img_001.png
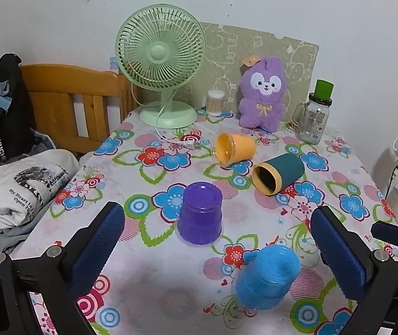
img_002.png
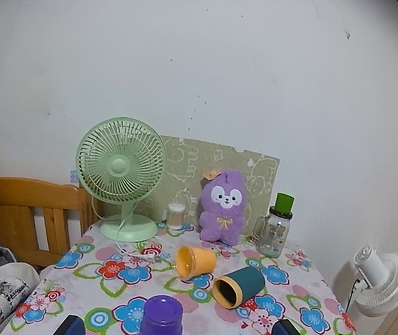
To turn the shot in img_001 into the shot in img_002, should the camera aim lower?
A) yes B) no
B) no
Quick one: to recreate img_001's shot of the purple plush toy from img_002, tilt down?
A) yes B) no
A) yes
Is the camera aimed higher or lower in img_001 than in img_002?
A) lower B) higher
A) lower
